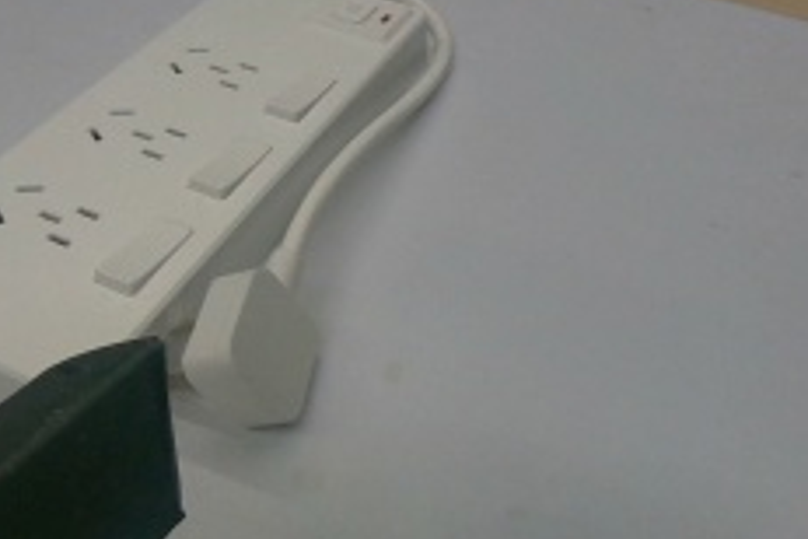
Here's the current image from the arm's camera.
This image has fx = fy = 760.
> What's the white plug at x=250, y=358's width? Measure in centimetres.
Looks like 3.6 centimetres.
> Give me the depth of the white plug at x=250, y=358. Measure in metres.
Roughly 0.201 metres.
